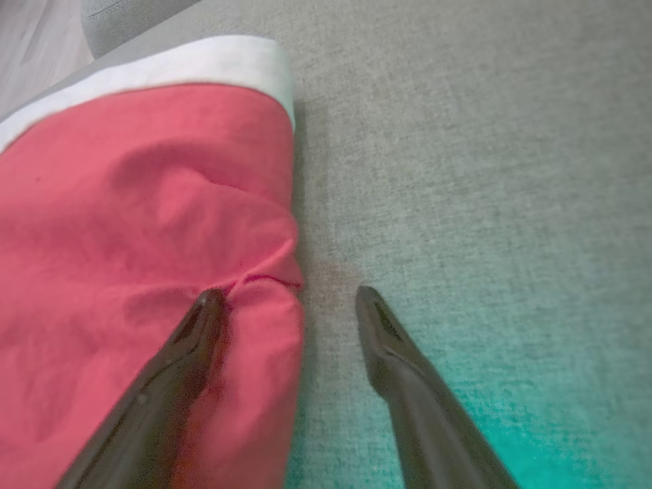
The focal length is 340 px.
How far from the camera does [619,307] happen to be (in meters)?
0.09

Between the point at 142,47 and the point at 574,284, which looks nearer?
the point at 574,284

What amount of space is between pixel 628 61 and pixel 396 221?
0.09 meters

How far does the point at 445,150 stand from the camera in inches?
4.59

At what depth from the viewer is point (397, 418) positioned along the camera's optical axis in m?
0.07

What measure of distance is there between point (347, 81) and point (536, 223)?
0.09m

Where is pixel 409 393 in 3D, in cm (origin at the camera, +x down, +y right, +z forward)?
(3.2, 1.8, 7.2)

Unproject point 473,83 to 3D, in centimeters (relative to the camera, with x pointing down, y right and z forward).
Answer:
(-5.5, 5.0, 12.5)

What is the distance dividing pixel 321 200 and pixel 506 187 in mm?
56

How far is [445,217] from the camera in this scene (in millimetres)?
108

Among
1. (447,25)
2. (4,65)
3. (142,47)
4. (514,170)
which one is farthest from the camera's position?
(4,65)

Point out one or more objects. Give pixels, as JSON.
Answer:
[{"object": "red cloth", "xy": [119, 237]}]

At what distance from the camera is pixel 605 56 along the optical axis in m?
0.12

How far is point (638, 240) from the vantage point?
0.09 m

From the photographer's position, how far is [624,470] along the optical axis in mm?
75

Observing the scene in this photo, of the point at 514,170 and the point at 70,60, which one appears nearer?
the point at 514,170

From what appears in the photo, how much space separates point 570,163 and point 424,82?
2.20 inches

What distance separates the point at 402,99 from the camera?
131 mm
